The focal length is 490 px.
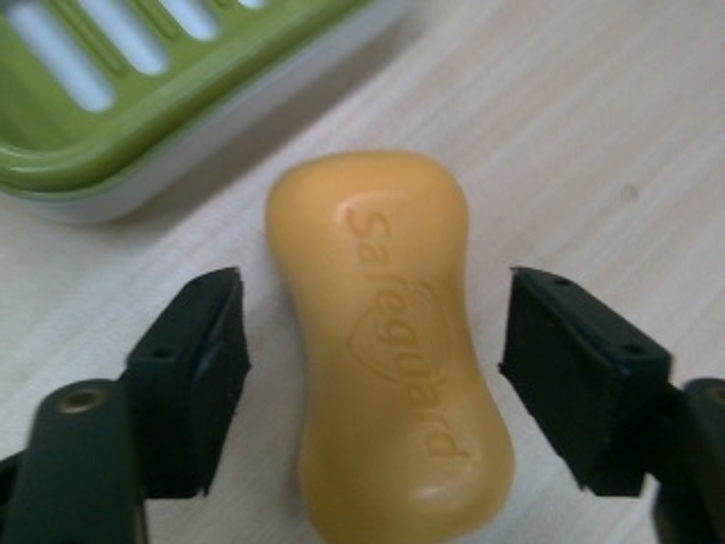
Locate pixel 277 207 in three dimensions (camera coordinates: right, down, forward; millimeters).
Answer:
(-20, -15, 113)

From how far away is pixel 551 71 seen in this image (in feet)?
0.53

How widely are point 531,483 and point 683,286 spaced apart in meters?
0.08

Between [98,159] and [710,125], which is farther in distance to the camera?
[710,125]

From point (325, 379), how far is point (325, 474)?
0.02 meters

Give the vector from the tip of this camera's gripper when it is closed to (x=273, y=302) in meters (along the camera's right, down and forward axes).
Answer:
(-0.026, 0.001, 0.017)

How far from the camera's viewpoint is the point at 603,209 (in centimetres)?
15.9

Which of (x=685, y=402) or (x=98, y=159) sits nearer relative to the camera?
(x=685, y=402)

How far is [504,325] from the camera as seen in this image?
0.475ft

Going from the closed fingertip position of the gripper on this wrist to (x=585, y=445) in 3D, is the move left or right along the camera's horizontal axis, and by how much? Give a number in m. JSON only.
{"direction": "right", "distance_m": 0.032}

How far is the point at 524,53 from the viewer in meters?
0.16

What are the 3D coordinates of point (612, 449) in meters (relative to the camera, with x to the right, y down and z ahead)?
(0.036, 0.026, 0.073)

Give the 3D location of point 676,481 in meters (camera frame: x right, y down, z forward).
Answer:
(0.041, 0.028, 0.067)

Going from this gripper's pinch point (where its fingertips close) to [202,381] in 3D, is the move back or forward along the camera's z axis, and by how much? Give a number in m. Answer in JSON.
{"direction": "back", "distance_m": 0.042}

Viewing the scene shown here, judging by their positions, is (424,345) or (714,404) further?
(424,345)

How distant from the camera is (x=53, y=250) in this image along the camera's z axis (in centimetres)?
12.1

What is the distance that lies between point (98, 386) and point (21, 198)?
2.07 inches

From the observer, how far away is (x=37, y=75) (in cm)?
11.7

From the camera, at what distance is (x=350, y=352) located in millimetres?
106

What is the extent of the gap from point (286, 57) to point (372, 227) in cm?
4.4

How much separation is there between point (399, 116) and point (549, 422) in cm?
9.7

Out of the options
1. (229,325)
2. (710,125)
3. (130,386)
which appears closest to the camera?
(130,386)

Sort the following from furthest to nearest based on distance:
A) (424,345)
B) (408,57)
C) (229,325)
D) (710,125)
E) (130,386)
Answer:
(710,125) > (408,57) > (424,345) > (229,325) > (130,386)

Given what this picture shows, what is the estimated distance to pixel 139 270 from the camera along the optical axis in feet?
0.41

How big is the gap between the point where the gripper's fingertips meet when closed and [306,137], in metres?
0.06

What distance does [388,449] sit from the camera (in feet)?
0.33
